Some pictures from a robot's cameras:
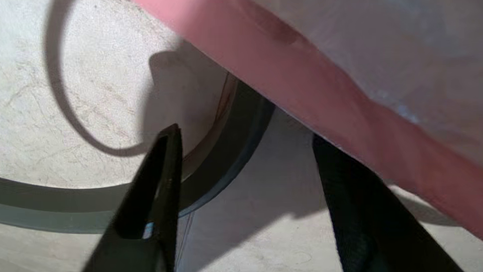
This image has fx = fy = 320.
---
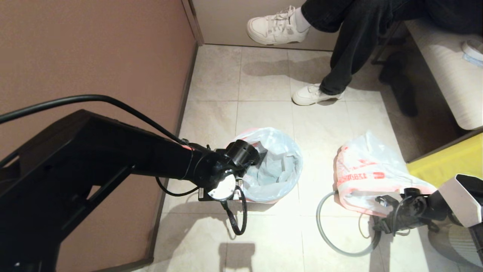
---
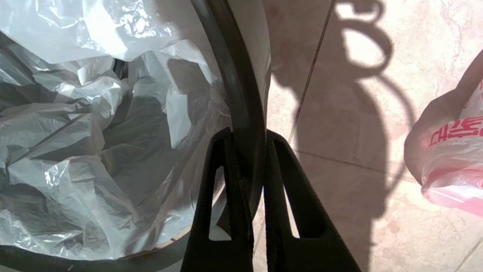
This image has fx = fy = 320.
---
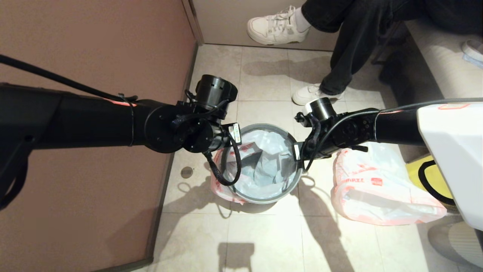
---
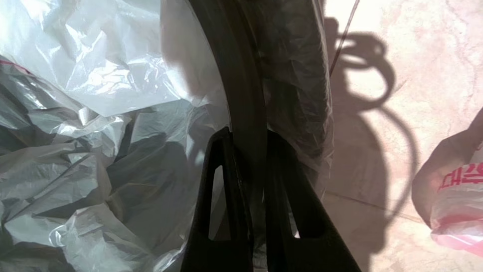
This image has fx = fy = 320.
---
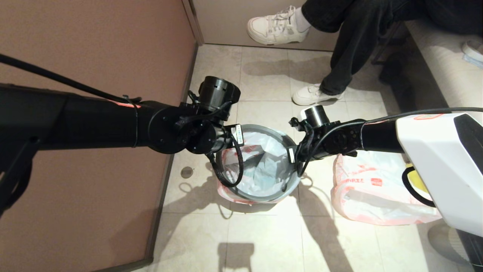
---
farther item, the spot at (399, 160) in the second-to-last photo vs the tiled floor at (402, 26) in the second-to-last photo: the spot at (399, 160) in the second-to-last photo
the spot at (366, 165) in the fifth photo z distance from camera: 389 millimeters
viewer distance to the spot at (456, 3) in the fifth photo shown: 306 millimeters
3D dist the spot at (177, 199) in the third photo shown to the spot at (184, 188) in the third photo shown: 7 millimeters
